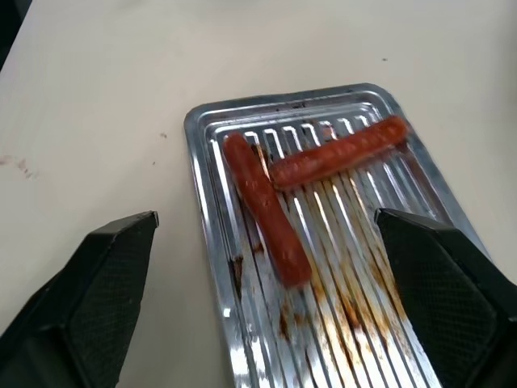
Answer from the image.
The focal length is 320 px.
Is the sausage narrower than 3 cm or not?
Yes
If the tray at (338, 331) were picked up and set down at the sausage, which way would it have moved across the image: left or right?
left
On screen, is the tray at (338, 331) positioned down or up compared with the sausage?
down
